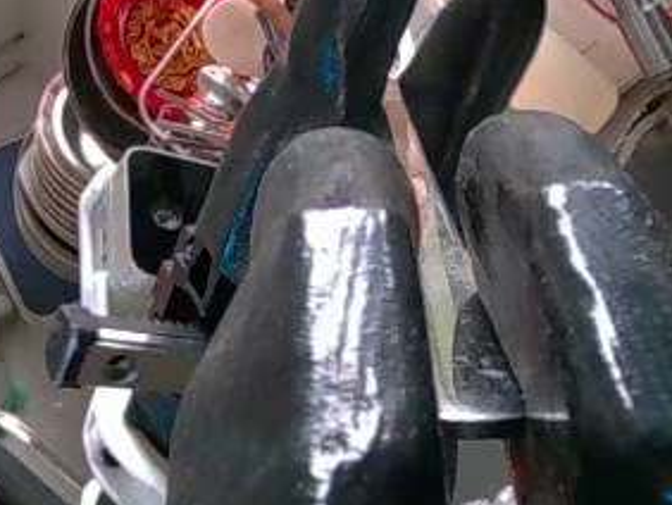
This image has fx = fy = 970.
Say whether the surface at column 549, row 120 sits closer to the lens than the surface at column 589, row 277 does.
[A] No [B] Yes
[A]
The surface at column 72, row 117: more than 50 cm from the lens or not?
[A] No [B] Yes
[B]
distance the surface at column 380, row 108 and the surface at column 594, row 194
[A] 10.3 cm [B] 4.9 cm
[A]
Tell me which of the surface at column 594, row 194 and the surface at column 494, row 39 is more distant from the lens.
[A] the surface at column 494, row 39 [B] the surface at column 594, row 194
[A]
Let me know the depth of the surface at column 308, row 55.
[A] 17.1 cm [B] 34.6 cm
[A]
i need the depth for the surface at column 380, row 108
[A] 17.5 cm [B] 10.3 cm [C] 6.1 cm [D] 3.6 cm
[A]
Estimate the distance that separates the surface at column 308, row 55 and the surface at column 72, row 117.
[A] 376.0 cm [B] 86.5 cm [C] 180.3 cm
[B]
